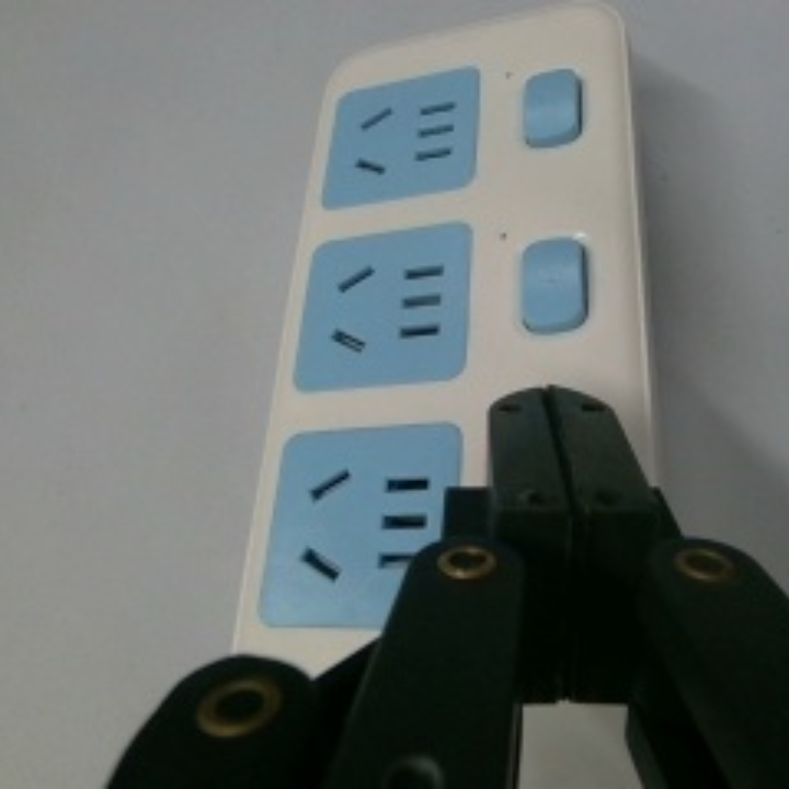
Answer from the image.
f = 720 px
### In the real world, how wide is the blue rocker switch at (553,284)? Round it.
1 centimeter

